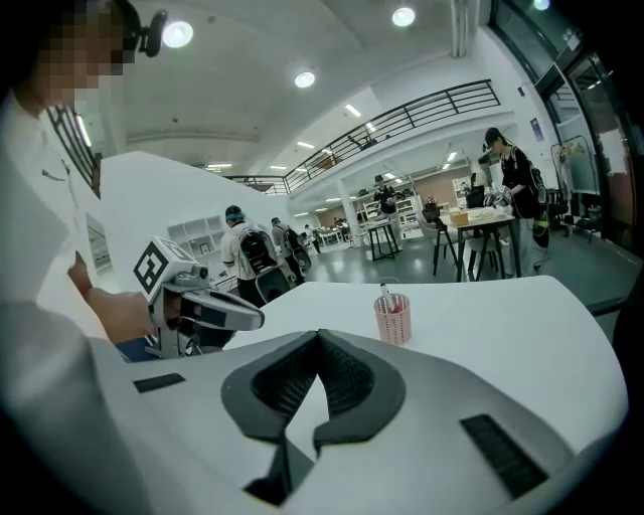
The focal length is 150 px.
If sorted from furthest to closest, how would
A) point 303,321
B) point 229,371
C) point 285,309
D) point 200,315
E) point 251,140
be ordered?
1. point 251,140
2. point 285,309
3. point 303,321
4. point 200,315
5. point 229,371

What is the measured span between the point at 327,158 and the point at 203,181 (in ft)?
12.61

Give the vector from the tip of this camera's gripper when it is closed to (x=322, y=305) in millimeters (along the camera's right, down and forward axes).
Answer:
(16, 165, 523)

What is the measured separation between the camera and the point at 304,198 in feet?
17.07

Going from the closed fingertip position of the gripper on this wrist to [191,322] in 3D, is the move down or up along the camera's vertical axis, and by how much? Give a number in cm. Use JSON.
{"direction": "down", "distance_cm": 4.4}

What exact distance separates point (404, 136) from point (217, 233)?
485.1 cm

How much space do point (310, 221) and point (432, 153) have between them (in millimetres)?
4649

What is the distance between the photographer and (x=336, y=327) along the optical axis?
45.8 centimetres

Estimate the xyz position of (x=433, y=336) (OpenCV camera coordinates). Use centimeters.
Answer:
(27.1, 19.8, 28.9)

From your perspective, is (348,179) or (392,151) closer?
(392,151)

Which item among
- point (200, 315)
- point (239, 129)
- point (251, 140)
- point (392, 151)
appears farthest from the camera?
point (251, 140)

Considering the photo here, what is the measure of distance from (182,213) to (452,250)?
4085 millimetres

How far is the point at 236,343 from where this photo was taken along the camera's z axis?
497 mm

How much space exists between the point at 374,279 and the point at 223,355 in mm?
2494

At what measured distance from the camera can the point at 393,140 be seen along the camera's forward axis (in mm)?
3174

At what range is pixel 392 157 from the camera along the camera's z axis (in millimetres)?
3580

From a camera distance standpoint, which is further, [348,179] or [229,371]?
[348,179]

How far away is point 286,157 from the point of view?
5475 millimetres

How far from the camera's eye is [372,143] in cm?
374.0

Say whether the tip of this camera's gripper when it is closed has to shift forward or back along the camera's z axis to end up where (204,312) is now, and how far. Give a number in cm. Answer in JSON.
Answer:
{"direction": "forward", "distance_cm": 4.6}

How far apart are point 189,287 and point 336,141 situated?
5541mm

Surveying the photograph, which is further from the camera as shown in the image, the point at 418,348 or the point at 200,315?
the point at 418,348

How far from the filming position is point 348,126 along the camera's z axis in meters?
4.58

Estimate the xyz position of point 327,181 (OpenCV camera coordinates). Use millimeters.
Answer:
(230, -2385, 4682)

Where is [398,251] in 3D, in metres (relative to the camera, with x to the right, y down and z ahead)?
(1.742, -0.054, 3.152)

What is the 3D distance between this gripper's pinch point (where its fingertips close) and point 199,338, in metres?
0.20

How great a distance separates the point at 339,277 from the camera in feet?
9.58
